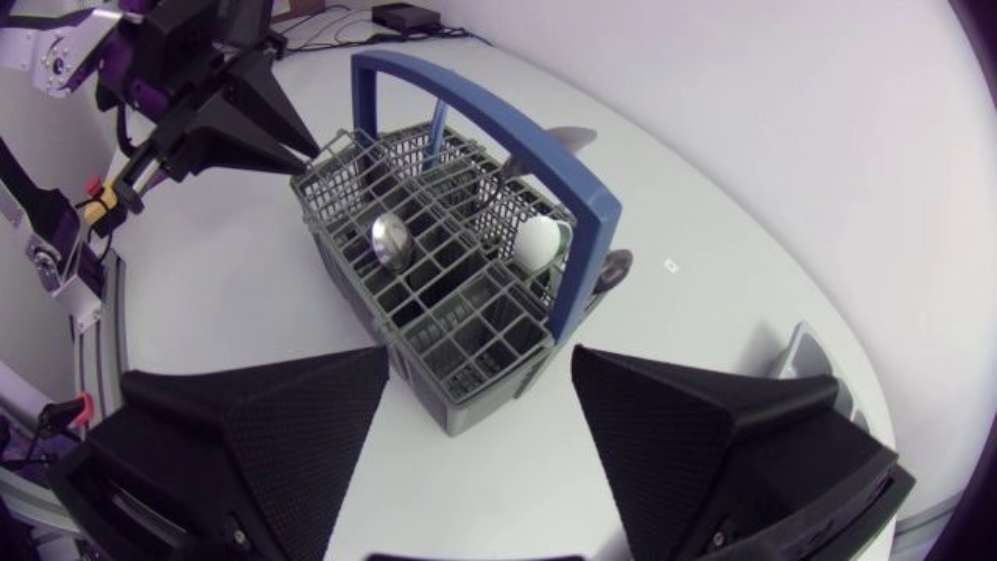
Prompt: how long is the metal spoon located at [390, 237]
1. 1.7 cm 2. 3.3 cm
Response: 2.

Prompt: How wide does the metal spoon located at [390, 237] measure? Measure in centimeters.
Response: 2.3 cm

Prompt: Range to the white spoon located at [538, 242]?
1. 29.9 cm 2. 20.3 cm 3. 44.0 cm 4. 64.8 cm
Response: 2.

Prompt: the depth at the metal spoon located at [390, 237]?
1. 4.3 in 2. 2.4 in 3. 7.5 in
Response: 3.

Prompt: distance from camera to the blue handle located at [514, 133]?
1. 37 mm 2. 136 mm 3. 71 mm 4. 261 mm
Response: 2.

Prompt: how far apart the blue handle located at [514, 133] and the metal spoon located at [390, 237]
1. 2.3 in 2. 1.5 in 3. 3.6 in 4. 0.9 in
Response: 3.

